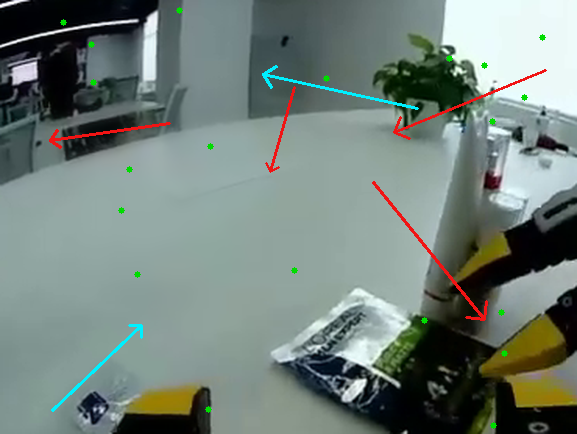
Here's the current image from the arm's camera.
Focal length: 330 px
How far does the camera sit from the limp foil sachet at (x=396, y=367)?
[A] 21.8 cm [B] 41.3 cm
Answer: [A]
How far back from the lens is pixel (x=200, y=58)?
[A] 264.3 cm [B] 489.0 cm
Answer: [A]
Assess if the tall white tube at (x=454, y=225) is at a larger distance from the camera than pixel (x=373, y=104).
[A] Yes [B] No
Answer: [B]
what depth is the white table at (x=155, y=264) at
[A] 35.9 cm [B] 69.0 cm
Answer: [A]
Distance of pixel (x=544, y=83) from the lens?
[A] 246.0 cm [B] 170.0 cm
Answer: [B]
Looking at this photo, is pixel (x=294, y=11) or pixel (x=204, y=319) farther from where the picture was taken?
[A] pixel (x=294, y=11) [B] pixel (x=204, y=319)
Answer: [A]
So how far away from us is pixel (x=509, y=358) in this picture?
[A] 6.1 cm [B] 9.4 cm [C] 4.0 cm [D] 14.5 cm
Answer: [D]
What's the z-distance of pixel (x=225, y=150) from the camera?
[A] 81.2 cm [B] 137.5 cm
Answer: [A]
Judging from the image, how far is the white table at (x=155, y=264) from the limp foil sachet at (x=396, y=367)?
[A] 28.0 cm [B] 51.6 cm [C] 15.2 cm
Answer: [A]
